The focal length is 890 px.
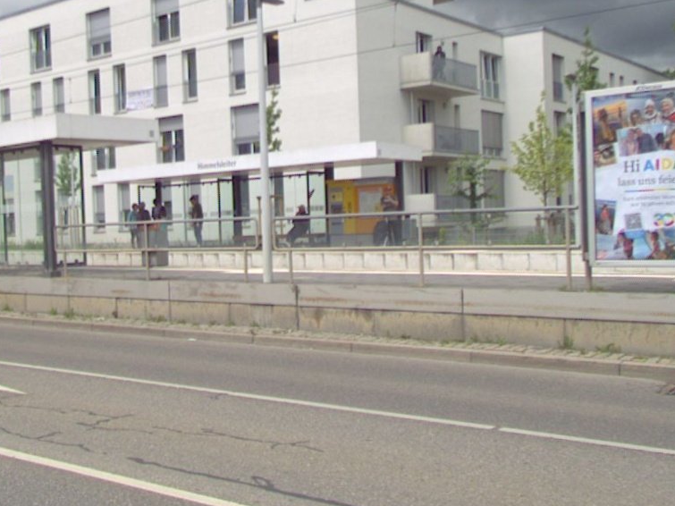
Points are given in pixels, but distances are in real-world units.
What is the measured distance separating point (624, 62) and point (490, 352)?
54.3 metres

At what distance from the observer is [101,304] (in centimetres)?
1433

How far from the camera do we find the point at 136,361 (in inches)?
391

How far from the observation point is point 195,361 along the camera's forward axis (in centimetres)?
977

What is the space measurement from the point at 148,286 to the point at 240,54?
2869 cm

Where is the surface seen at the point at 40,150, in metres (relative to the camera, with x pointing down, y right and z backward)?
(-1.74, -5.20, -15.05)

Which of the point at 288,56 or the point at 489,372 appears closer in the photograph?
the point at 489,372

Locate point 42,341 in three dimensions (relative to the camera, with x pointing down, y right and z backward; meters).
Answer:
(1.16, -3.92, -11.47)

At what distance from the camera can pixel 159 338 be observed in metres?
12.0

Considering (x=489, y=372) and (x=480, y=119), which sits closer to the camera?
(x=489, y=372)

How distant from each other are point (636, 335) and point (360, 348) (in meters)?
3.04

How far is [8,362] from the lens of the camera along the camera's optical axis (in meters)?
9.70

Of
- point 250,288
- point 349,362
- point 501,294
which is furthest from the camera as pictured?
point 250,288

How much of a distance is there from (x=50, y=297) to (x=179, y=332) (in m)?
3.63

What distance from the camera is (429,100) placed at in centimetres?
4286

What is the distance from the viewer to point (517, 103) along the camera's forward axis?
162ft

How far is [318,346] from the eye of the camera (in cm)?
1113

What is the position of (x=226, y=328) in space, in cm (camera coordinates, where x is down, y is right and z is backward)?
(101, -153, -1214)

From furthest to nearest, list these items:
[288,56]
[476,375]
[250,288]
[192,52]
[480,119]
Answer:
[480,119] → [192,52] → [288,56] → [250,288] → [476,375]

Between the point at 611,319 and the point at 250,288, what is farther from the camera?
the point at 250,288

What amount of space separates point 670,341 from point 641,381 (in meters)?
0.98

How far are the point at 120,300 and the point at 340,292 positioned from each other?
13.8ft

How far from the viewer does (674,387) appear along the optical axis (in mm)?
8702
